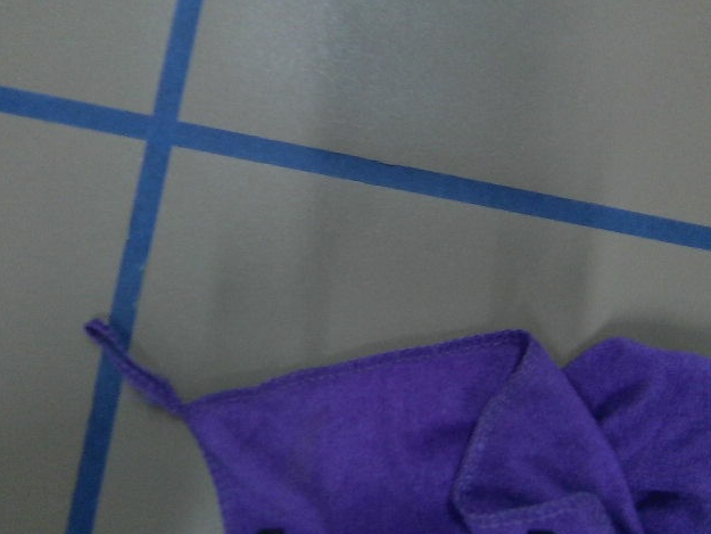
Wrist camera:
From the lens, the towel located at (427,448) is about 21 cm away.
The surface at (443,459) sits 21 cm from the camera.
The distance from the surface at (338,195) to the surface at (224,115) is 6 cm.
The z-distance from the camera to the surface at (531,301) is 22 cm.
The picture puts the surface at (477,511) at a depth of 20 cm.
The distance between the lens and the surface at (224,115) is 21 cm.
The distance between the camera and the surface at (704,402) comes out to 20 cm.
